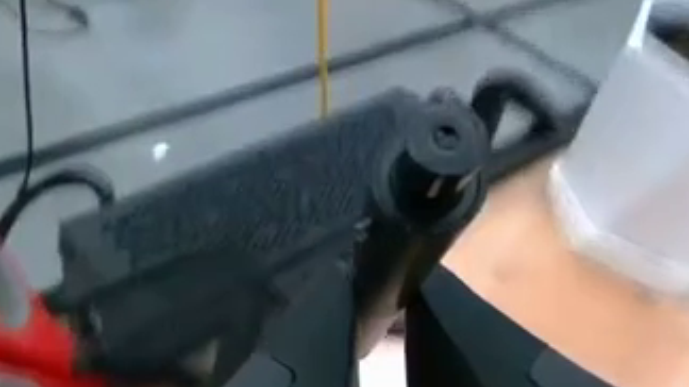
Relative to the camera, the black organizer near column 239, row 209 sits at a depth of 812mm.
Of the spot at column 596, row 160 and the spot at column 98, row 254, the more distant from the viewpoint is the spot at column 98, row 254.
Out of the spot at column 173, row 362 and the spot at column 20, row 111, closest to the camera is the spot at column 173, row 362.
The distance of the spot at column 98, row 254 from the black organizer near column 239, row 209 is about 170mm.
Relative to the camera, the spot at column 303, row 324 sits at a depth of 82mm.
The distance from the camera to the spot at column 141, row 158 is 1718mm.
